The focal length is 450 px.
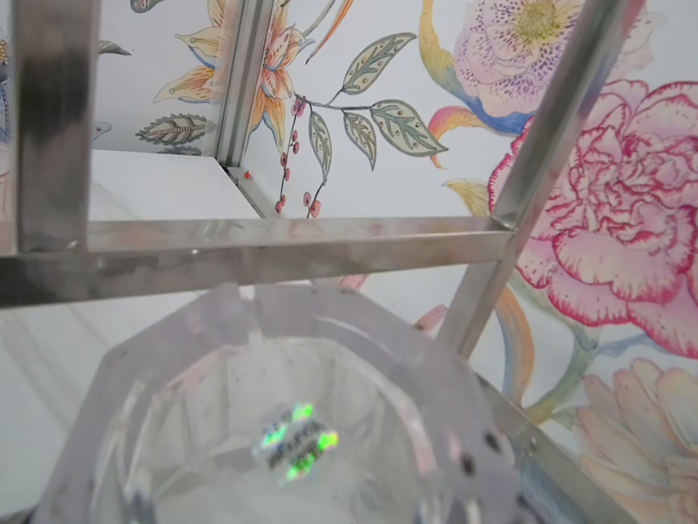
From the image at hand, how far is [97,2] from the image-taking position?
62 millimetres

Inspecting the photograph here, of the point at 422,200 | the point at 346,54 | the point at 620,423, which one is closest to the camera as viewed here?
the point at 620,423

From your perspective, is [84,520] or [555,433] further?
[555,433]

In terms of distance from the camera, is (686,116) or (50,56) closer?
(50,56)

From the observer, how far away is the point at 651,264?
25.7 centimetres

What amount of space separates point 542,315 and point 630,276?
2.03 inches

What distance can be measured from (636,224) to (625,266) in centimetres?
2.2

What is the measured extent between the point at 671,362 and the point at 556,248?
7.3cm

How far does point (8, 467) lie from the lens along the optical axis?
0.609 feet

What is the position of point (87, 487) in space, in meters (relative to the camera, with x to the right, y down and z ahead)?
(-0.043, 0.034, 0.071)

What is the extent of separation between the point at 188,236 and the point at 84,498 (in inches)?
1.94

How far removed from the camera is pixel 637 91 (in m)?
0.254

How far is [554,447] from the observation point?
296 mm

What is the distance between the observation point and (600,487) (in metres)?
0.279

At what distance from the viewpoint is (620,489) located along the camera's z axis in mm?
272

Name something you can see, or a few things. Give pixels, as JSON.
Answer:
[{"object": "clear glass", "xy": [277, 487]}]

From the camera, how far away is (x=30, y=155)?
0.067m

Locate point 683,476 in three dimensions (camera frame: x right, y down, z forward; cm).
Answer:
(15.4, 9.2, 25.3)
